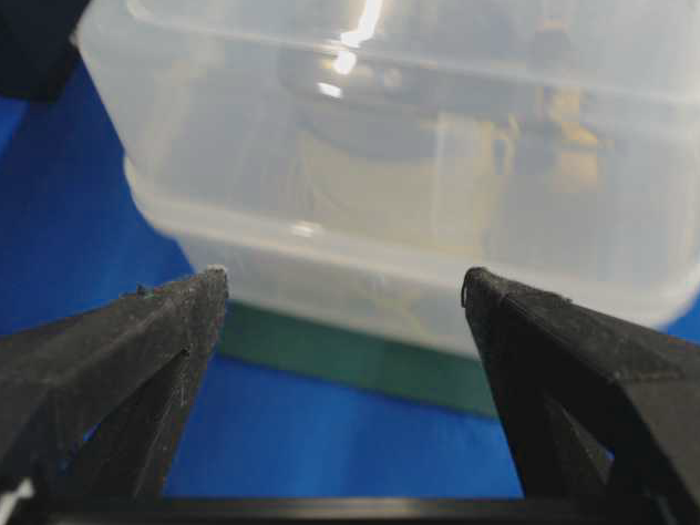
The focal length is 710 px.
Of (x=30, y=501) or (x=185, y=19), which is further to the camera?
(x=185, y=19)

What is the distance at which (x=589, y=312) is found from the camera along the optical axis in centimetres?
12.6

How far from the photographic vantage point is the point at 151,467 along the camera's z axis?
12.5cm

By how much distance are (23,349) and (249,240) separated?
0.443ft

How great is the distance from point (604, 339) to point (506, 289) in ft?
0.110

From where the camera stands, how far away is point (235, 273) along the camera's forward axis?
0.271 metres

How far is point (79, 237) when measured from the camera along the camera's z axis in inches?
12.84

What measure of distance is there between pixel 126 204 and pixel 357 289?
0.466 ft

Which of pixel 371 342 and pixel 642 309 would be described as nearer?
pixel 642 309

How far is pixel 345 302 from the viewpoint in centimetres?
26.7

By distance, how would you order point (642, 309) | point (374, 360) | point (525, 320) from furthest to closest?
point (374, 360)
point (642, 309)
point (525, 320)

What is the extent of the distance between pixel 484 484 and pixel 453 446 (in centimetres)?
1.8

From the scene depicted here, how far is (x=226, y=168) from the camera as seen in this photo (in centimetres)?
29.5

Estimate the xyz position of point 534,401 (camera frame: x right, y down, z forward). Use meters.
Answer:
(0.035, 0.027, 0.135)

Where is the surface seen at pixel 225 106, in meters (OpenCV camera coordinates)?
(-0.053, -0.066, 0.298)

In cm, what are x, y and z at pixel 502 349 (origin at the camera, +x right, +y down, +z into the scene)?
(3.0, 1.7, 14.0)

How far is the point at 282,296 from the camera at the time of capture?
0.921 ft

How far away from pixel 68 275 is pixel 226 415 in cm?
10.3

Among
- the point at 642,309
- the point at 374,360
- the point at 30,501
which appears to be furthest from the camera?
the point at 374,360

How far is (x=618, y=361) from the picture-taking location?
0.101m

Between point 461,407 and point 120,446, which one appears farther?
point 461,407

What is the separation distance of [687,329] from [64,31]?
0.322 m

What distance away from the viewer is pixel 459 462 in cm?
26.7
